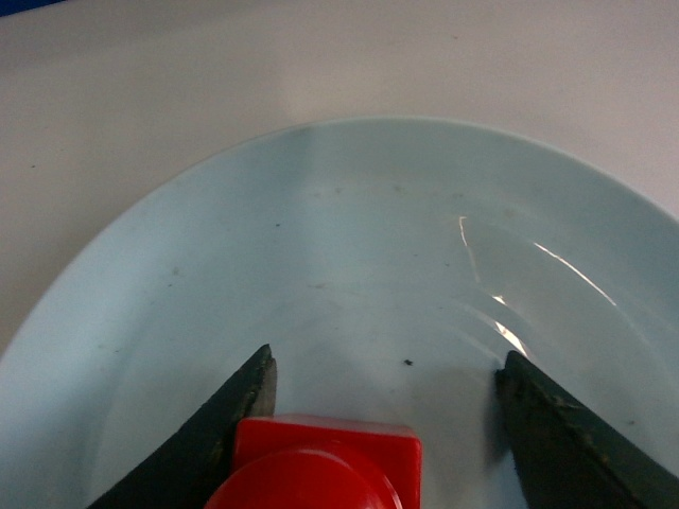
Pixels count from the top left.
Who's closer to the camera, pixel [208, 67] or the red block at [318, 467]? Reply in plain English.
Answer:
Of pixel [208, 67] and the red block at [318, 467], the lower depth value goes to the red block at [318, 467].
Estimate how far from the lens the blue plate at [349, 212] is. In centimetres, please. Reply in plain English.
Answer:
Relative to the camera, the blue plate at [349, 212] sits at a depth of 12 centimetres.
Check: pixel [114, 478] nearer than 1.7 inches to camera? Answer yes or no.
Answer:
no
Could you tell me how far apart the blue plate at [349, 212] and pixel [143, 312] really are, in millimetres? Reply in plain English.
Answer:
Between the blue plate at [349, 212] and pixel [143, 312], the distance is 62 millimetres.
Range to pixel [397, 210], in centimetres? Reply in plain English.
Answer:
Looking through the camera, pixel [397, 210] is about 12 centimetres away.
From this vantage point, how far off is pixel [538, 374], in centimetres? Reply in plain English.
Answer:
The estimated depth of pixel [538, 374] from the camera is 9 centimetres.
